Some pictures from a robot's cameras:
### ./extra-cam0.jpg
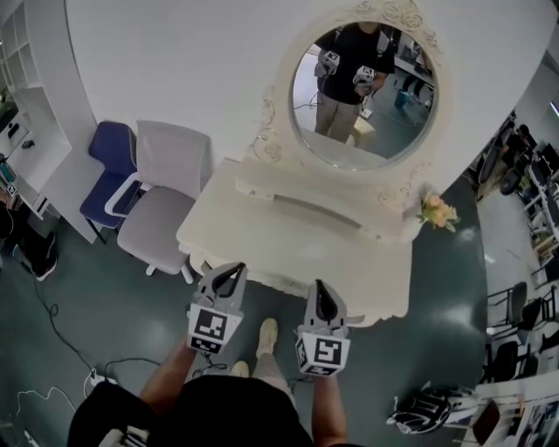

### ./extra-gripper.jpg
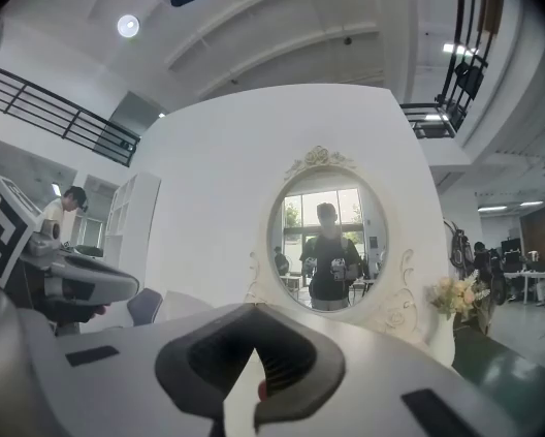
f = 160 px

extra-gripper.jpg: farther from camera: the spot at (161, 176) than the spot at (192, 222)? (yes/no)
Yes
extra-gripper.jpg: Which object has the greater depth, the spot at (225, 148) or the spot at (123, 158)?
The spot at (123, 158)
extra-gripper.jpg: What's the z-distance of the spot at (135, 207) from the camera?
114.4 cm
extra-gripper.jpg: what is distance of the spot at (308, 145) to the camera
72.6 cm
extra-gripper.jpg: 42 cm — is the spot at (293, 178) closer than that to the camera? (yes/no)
No
